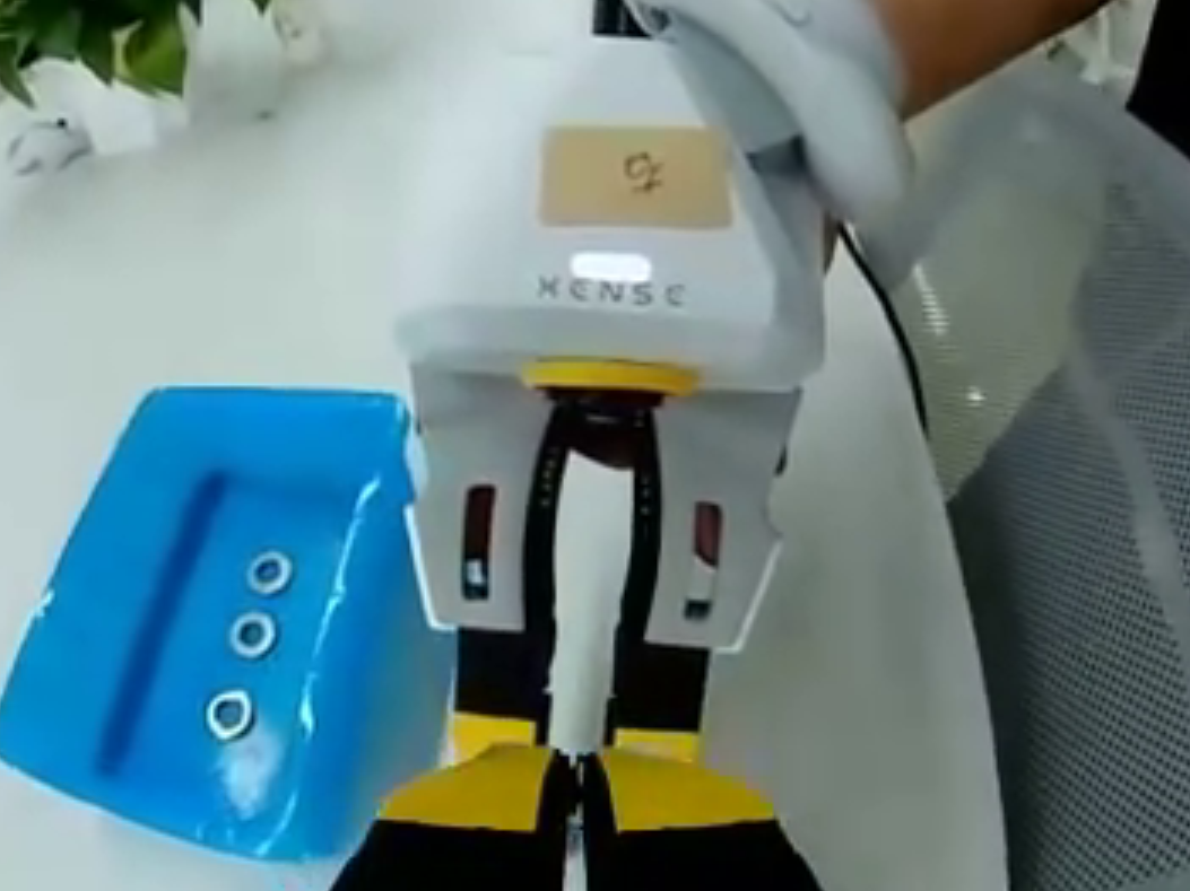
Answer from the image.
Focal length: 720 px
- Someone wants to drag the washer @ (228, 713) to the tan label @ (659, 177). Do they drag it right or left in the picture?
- Right.
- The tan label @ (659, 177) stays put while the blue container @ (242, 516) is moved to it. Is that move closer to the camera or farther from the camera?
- Closer.
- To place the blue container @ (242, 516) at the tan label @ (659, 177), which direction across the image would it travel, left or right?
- Right.
